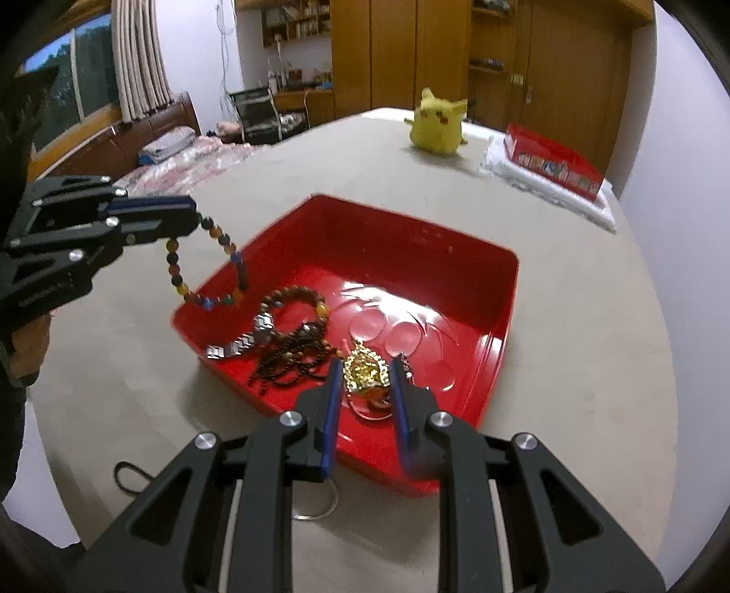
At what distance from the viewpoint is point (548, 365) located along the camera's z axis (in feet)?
0.784

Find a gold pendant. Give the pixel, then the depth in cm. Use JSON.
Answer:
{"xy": [362, 371], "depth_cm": 12.0}

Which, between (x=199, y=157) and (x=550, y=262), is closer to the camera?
(x=550, y=262)

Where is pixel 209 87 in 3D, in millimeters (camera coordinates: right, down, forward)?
(-1575, -2125, 1871)

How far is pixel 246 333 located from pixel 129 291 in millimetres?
242

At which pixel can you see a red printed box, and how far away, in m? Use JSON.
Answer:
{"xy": [551, 163], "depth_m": 0.476}

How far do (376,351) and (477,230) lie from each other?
253mm

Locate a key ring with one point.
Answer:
[318,507]

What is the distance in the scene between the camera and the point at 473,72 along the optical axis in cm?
146.8

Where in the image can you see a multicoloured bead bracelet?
(215, 268)

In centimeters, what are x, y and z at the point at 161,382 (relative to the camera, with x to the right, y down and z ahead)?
(-21.4, 8.6, 22.6)

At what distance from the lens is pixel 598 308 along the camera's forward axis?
0.945ft

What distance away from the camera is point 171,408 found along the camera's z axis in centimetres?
20.9

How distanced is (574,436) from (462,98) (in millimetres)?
2094

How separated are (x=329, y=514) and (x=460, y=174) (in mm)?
603

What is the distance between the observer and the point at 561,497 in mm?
44

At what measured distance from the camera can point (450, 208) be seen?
1.395ft

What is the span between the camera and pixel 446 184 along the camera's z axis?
0.483 m

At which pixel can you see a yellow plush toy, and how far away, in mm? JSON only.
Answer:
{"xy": [435, 124], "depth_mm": 525}

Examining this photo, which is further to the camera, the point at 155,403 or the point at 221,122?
the point at 221,122

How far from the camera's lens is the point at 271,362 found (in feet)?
0.809

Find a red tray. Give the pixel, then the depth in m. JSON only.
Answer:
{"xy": [455, 255], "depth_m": 0.283}

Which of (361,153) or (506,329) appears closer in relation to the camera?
(506,329)
